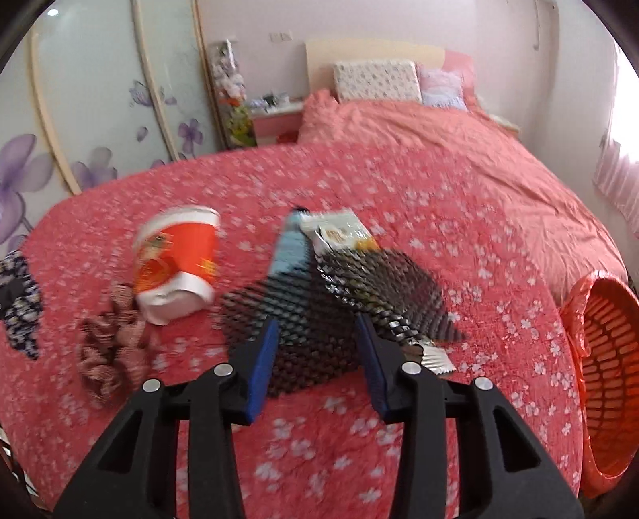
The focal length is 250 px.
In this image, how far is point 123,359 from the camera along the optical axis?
114 millimetres

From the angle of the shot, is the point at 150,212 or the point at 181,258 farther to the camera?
the point at 150,212

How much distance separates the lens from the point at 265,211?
0.801ft

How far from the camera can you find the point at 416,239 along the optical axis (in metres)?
0.203

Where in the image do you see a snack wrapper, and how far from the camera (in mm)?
[343, 233], 176 mm

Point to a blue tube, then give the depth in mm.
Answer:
(289,248), 181 mm

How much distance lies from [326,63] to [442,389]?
213.2 centimetres

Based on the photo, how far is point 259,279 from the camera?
7.30 inches

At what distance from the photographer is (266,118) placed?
1.617m

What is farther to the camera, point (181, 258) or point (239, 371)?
point (181, 258)

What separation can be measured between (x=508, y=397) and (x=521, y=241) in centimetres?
16.3

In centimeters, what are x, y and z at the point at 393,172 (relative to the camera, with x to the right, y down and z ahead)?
(9.2, -10.7, 28.5)

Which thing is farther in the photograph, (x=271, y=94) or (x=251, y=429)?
(x=271, y=94)

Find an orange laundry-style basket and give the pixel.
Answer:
(605, 372)

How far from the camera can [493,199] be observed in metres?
0.242

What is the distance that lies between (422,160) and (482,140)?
1204 millimetres

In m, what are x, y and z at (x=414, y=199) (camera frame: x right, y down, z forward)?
(0.100, -0.064, 0.245)

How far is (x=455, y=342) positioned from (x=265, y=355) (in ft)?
0.385

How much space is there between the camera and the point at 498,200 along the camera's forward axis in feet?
0.791

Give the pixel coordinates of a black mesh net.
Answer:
(319, 312)

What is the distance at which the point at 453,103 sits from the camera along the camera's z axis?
1463 mm
